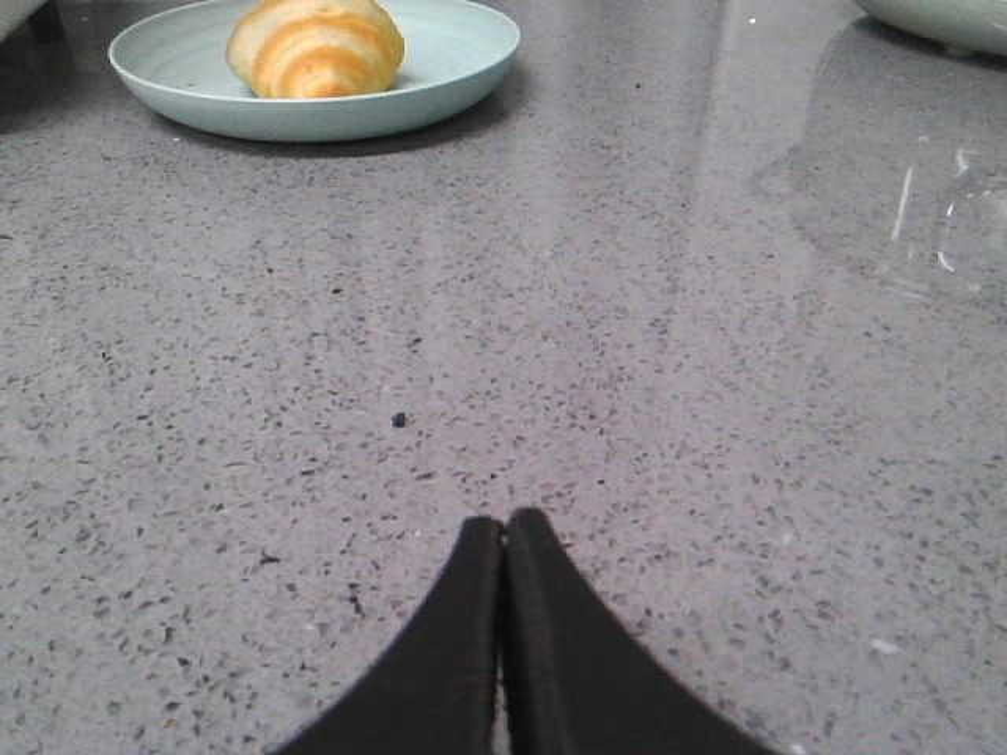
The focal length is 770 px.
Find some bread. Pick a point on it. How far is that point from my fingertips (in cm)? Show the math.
Where the fingertips would meet: at (514, 570), depth ≈ 11.7 cm
Bread: at (291, 47), depth ≈ 34.9 cm
Forward = object depth - fingertip depth = 34.9 - 11.7 = 23.2 cm
Right of the fingertips ≈ -9.9 cm
Down from the fingertips ≈ -17.3 cm
Total distance = sqrt(forward^2 + right^2 + down^2) = sqrt(23.2^2 + (-9.9)^2 + (-17.3)^2) = 30.6 cm
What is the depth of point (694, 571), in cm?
16.4
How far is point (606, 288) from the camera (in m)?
0.25
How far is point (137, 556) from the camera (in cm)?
16.5
